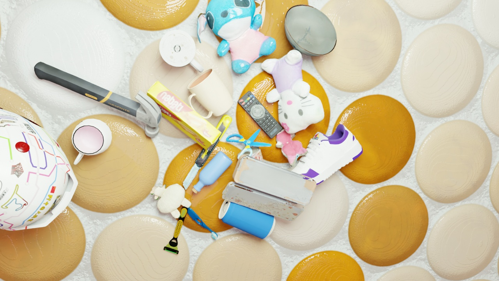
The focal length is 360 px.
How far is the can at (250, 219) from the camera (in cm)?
99.8
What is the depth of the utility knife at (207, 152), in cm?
97.0
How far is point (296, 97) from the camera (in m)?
0.902
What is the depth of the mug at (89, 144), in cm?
89.0
